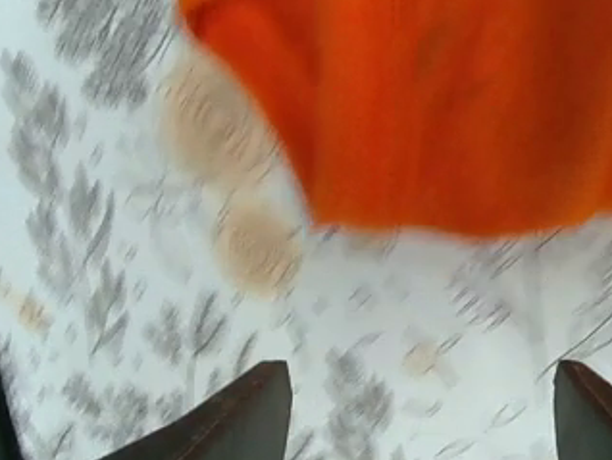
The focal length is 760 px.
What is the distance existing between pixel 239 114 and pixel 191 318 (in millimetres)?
75

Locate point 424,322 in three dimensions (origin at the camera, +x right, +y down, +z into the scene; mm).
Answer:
(38, 29, 238)

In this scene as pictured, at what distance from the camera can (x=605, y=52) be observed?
14.0 cm

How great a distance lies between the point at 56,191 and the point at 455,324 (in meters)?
0.143

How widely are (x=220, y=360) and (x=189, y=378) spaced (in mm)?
16

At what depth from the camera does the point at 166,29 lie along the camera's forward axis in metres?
0.241

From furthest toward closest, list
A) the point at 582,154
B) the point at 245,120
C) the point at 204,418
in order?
the point at 245,120 → the point at 582,154 → the point at 204,418

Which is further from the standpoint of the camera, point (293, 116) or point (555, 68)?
point (293, 116)

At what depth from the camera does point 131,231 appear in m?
0.268

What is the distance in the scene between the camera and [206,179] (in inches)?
9.88

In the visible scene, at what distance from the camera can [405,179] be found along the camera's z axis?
0.626ft

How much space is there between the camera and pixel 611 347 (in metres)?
0.217

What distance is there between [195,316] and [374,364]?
0.214 feet

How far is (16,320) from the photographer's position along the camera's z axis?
299mm

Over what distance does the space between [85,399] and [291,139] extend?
0.458ft

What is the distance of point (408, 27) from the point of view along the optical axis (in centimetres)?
17.9

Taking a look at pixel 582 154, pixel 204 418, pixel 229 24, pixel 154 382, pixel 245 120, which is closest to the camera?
pixel 204 418

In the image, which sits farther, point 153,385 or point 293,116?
point 153,385

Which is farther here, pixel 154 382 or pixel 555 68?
pixel 154 382

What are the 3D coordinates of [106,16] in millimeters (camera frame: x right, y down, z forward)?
(-60, -65, 246)

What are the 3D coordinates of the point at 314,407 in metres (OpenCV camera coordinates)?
(0.003, 0.062, 0.263)

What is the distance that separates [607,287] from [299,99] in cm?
10.6

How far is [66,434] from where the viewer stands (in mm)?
309
